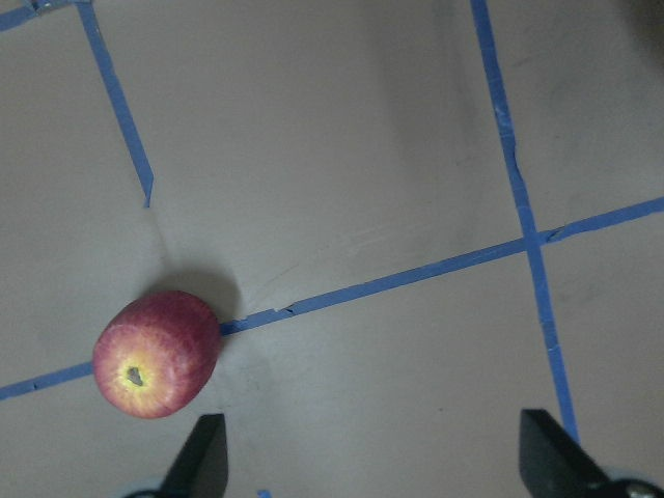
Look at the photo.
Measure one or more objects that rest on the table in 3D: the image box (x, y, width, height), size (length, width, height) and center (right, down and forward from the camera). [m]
red apple: [92, 290, 130, 128], [0.067, 0.066, 0.066], [-0.109, 0.063, 0.319] m

